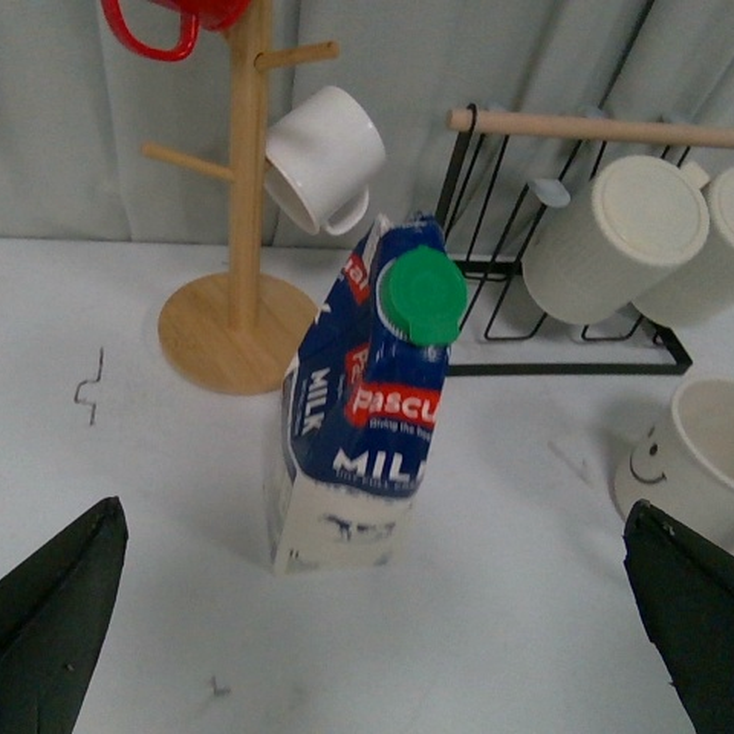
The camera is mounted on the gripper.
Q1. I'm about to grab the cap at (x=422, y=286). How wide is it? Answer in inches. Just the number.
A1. 1.2

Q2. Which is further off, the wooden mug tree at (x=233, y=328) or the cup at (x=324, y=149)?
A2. wooden mug tree

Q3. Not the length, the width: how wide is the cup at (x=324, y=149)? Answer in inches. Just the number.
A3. 3.2

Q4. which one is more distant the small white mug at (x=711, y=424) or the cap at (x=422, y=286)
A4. small white mug

